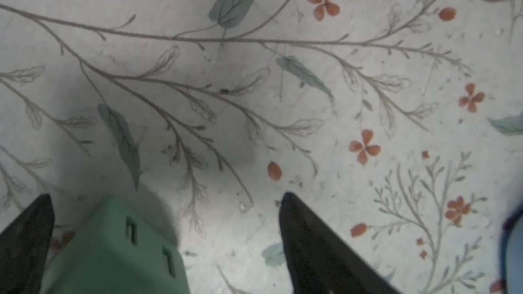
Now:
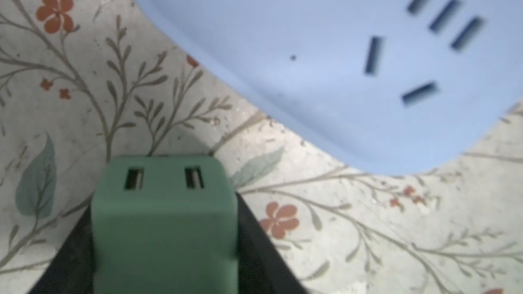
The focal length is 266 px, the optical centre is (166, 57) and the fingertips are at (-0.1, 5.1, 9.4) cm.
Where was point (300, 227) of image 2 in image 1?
out of view
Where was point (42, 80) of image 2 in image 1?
[420, 238]
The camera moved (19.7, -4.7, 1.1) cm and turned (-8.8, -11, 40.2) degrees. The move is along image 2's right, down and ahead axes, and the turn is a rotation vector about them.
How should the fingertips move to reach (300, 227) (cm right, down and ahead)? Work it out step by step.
In image 1: out of view, so can't triangulate
Depth by eye: about 9.9 cm
Right of the camera: about 5.0 cm
Down from the camera: about 5.9 cm
From the fingertips = (right, down, depth) - fingertips = (5.0, 5.9, 9.9) - (-0.1, 5.1, 9.4) = (5.1, 0.8, 0.5) cm
Between the fingers? no
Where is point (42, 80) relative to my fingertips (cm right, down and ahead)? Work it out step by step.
In image 1: (420, 238)
Lens distortion: small
Corrected for the turn = (420, 238) rotated by (8.8, 11, -40.2) degrees = (589, -38)
Parallax in x = 589 - 42 = 547 px
Pixels from centre = 589 - 166 = 423 px
Depth = (focal length * move right - pixels from centre * move ahead) / parallax = (266 * 19.7 - 423 * 1.1) / 547 = (5240.2 - 465.3) / 547 = 4774.9 / 547 = 8.7 cm
Right of the camera = (x - centre x) * depth / focal length = (42 - 166) * 8.7 / 266 = -4.1 cm
Down from the camera = (y - centre y) * depth / focal length = (80 - 57) * 8.7 / 266 = 0.8 cm
From the fingertips = (right, down, depth) - fingertips = (-4.1, 0.8, 8.7) - (-0.1, 5.1, 9.4) = (-4.0, -4.3, -0.7) cm
Between the fingers? no
